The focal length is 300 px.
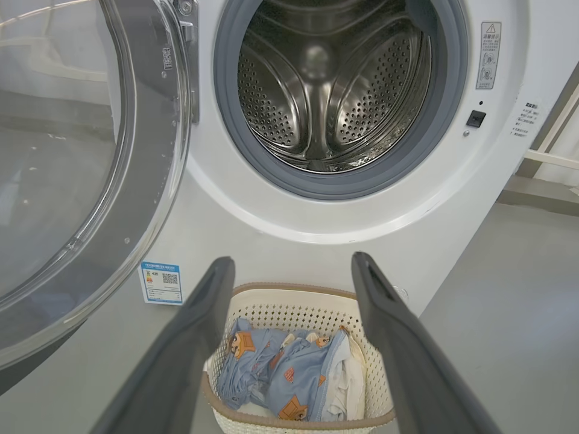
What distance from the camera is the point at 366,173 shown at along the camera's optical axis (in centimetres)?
46.3

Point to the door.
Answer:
(157, 151)

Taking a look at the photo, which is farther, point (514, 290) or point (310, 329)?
point (514, 290)

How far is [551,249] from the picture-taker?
39.79 inches

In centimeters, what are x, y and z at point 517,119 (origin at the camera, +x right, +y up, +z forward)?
(30.9, 13.3, 38.1)

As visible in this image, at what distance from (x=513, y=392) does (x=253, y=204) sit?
0.616m

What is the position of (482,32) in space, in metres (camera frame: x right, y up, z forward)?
(0.228, 0.218, 0.328)

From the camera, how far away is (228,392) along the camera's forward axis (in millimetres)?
437

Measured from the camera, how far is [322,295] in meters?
0.527

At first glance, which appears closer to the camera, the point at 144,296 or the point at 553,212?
the point at 144,296

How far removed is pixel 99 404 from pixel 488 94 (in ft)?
2.299

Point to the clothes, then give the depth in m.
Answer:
(283, 368), 0.466 m

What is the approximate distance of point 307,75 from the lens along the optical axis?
0.616m

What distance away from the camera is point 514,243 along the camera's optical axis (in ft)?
3.321

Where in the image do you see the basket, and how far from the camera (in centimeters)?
(301, 310), 53.8 centimeters

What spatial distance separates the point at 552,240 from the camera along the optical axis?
1.071 metres

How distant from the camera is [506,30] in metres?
0.324

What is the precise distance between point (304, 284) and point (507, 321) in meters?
0.545

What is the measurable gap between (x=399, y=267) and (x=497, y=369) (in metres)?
0.324

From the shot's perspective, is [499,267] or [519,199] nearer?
[499,267]
